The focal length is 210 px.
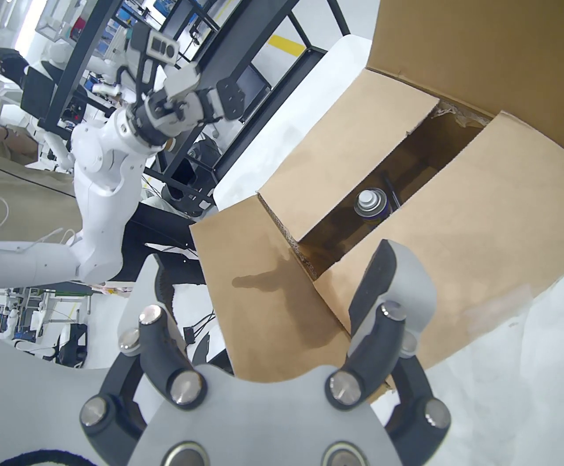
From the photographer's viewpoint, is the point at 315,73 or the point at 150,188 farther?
the point at 150,188

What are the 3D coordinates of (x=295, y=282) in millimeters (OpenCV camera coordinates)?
(24, 58, 256)

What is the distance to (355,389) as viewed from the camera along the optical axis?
5.9 centimetres

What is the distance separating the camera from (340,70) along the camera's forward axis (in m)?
0.512

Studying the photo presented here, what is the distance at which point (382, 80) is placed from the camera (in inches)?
10.02

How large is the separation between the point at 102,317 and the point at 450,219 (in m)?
3.843

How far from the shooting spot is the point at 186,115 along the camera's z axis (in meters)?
0.308

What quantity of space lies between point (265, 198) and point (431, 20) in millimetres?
275

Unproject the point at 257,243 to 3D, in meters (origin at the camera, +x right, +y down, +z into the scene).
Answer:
(-0.024, 0.013, 0.295)

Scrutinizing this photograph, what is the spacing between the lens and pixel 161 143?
0.335 m

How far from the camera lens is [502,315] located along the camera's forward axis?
0.147 metres

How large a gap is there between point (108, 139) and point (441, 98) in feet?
1.462

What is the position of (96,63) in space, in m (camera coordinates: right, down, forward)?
(-1.133, -1.098, 1.230)

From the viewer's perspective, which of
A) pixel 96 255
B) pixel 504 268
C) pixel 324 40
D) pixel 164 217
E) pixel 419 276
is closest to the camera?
pixel 419 276

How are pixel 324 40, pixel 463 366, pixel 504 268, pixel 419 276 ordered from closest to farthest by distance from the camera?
pixel 419 276 < pixel 504 268 < pixel 463 366 < pixel 324 40

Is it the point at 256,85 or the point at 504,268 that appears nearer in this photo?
the point at 504,268

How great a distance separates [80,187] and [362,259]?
1.570ft

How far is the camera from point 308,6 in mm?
1707

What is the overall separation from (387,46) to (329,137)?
0.120 m

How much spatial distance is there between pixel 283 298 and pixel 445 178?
204 mm

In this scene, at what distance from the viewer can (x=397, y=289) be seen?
0.078m

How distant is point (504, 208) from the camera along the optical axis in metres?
0.158

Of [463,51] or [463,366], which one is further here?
[463,366]
